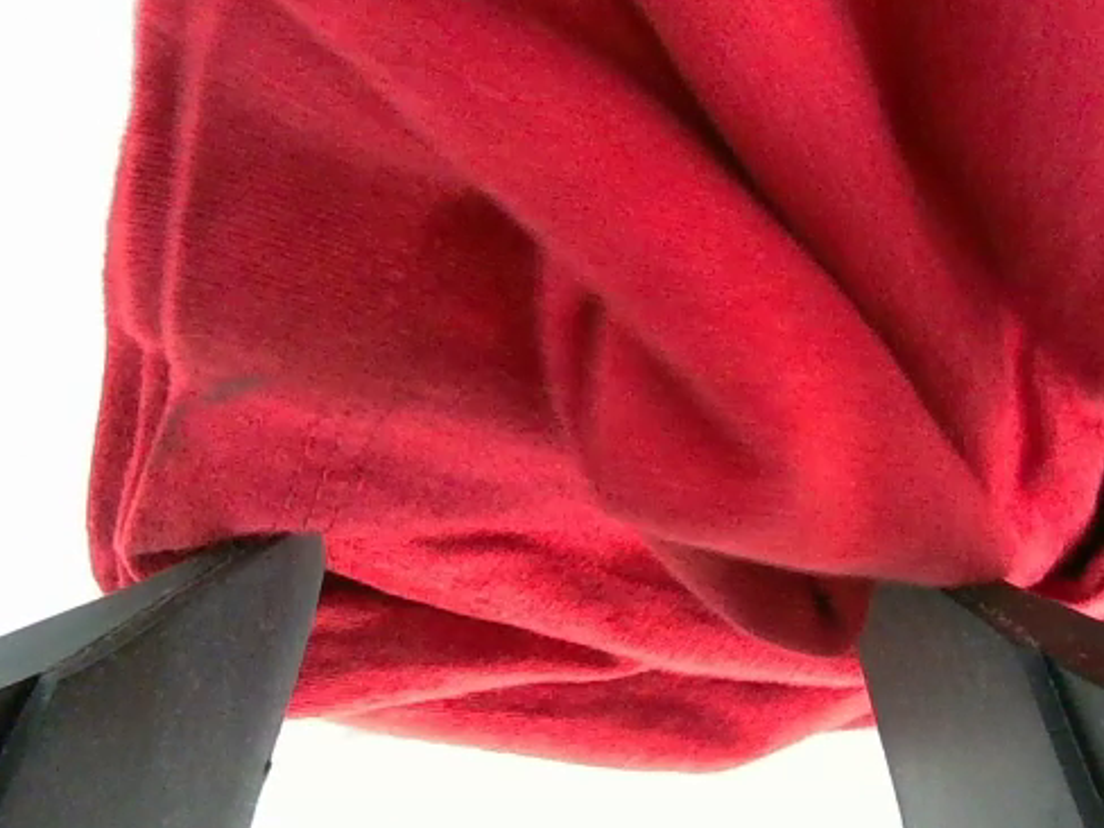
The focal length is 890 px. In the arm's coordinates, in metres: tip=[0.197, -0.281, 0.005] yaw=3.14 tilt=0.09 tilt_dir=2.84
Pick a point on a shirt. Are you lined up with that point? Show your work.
Shirt: pixel (675, 216)
Spot straight below the gripper: (577, 527)
Error right in the picture ≈ 0.013 m
Error up in the picture ≈ 0.070 m
Picture right, in the arm's axes = (cos(yaw), sin(yaw)) = (cos(3.14), sin(3.14)) = (-1.000, 0.002)
Picture up, in the arm's axes = (-sin(yaw), cos(yaw)) = (-0.002, -1.000)
Move = error right × picture right + error up × picture up = 0.013 × (-1.000, 0.002) + 0.070 × (-0.002, -1.000) = (-0.013, -0.070) m
Goal = tip + move = (0.197, -0.281) + (-0.013, -0.070) = (0.184, -0.351) m
Distance to move = √((-0.013)² + (-0.070)²) = 0.071 m
Lined up (within 0.02 m)? 0.071 ≥ 0.02, so no
